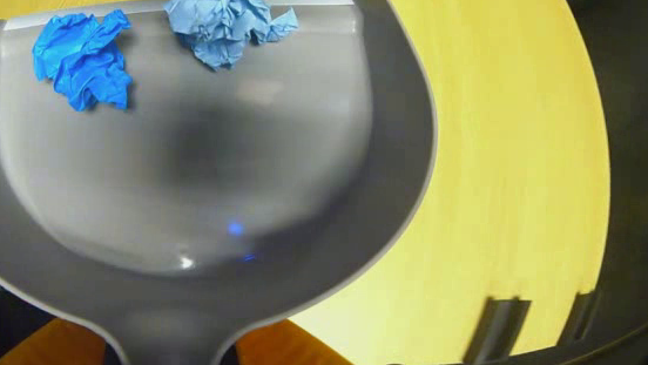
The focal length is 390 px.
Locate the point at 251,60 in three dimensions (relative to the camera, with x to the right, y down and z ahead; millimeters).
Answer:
(-32, -66, 171)

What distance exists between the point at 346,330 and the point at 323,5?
25.8 cm

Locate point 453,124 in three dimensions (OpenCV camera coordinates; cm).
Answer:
(12.7, -5.4, 34.2)

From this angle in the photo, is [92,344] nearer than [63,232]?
Yes

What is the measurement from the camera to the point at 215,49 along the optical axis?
6.32 inches

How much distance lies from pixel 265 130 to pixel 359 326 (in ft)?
0.679

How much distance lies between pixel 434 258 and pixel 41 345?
0.960 feet

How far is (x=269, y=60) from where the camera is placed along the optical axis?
6.81 inches

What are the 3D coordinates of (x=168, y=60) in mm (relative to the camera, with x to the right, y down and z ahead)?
(-73, -67, 161)

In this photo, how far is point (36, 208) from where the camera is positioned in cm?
13.5

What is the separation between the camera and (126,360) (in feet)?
0.290

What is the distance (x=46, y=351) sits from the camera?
78 millimetres

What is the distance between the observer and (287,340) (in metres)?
0.110

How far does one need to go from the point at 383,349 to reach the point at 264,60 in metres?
0.267

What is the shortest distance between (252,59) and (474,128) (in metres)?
0.256

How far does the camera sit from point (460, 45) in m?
0.368

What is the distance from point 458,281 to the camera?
31.6 cm

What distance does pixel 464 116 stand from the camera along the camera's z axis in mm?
347

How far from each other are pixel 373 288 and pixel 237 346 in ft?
0.681
